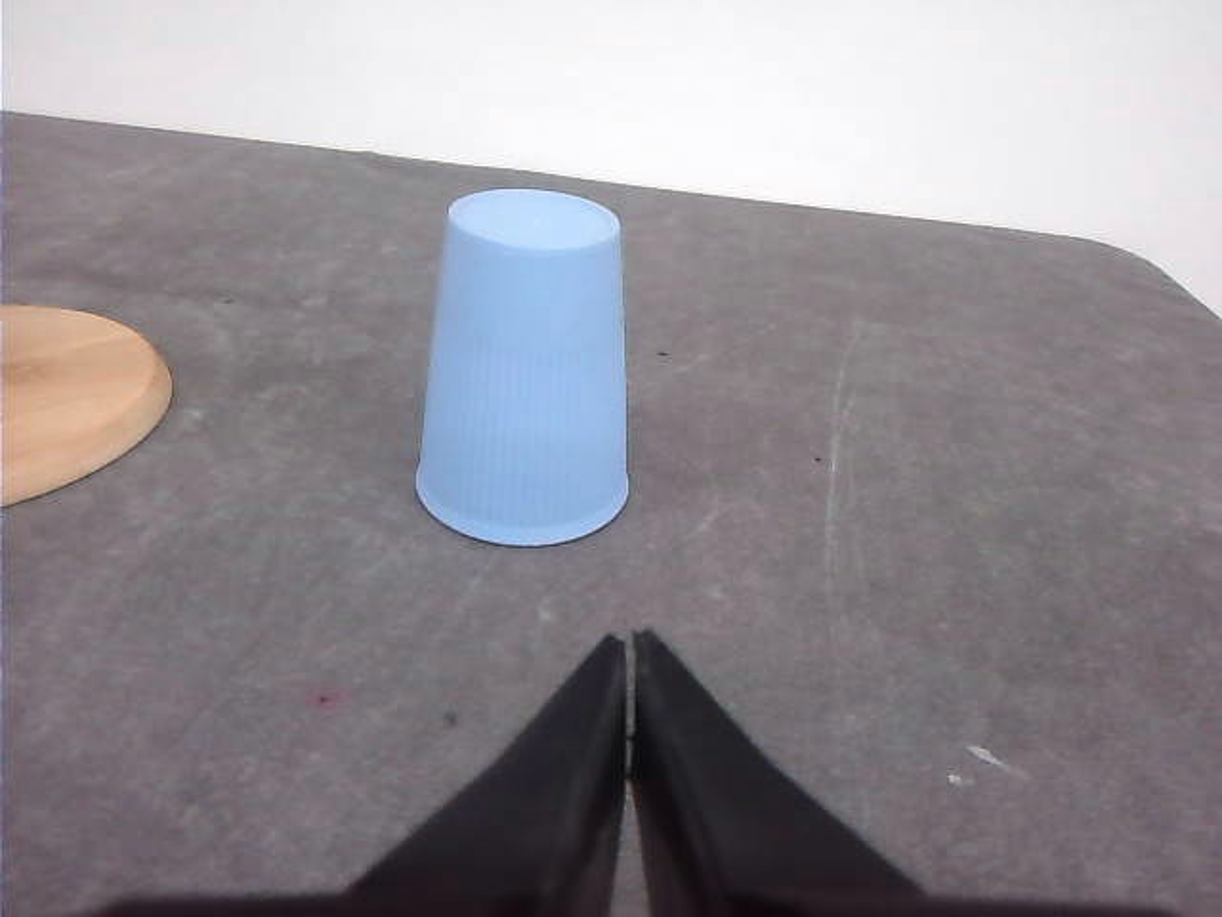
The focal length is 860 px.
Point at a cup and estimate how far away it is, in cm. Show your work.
Pixel: (524, 434)
Endpoints: (522, 190), (522, 545)
Apparent size = 545 - 190 = 355 px
Physical size: about 12.5 cm
Depth = focal length * physical size / apparent size = 860 * 12.5 / 355 = 30.3 cm
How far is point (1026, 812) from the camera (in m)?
0.242
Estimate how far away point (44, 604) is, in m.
0.265
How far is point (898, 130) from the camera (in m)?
0.661
